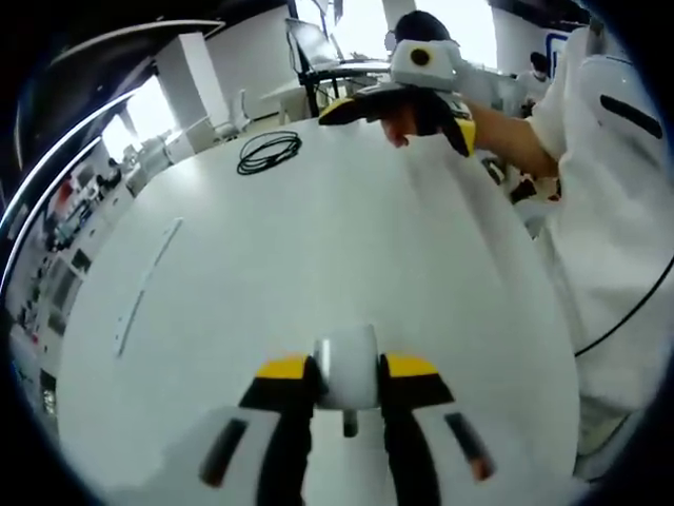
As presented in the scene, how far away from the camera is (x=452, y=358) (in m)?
0.15

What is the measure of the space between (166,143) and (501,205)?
10.054 feet

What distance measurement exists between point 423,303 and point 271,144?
20.64 inches

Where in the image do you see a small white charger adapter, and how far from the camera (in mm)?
(348, 356), 107 mm

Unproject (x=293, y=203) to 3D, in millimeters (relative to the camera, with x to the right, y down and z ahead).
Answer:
(-69, -70, 311)

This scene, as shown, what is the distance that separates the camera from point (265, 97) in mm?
1654

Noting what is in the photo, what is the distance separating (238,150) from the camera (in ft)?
1.83

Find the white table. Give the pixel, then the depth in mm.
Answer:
(316, 253), 242 mm

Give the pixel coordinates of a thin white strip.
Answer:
(145, 287)

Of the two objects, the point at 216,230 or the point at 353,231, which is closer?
the point at 353,231

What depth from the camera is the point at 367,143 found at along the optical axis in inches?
15.89

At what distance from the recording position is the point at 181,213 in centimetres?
38.7

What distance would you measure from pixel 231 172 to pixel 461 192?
47.7cm

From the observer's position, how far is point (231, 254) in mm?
269

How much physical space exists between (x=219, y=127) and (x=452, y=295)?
3119mm

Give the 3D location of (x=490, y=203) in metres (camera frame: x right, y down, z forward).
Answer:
(0.201, -0.065, 0.244)

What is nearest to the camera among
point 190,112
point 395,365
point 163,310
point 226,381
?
point 395,365

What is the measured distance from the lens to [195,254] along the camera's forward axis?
286mm

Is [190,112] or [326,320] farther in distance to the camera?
[190,112]

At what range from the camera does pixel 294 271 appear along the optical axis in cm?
23.2
